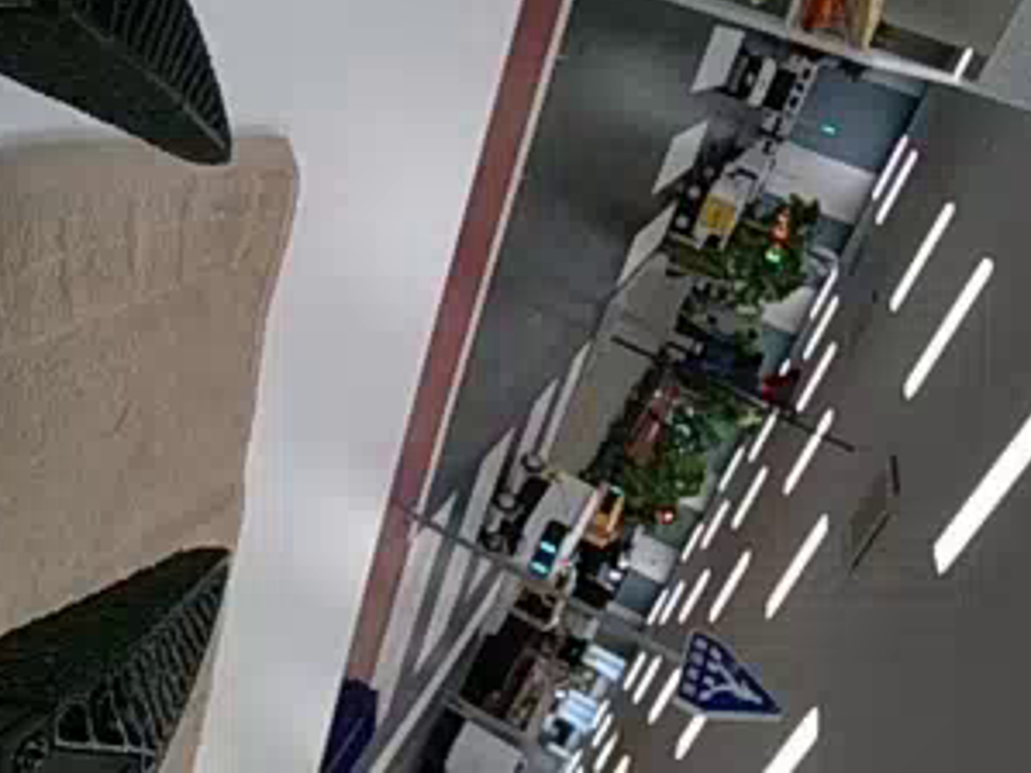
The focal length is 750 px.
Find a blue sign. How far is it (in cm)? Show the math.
Position in the image: (722, 695)
Edges: (684, 666), (780, 713)
Apparent span = √((780 - 684)² + (713 - 666)²) = 107 px
True span ≈ 46.7 cm
Distance = focal length × true span / apparent span = 750 × 46.7 / 107 = 327.3 cm
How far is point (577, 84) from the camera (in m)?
3.42
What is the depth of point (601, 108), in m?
3.93
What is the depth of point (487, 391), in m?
4.26
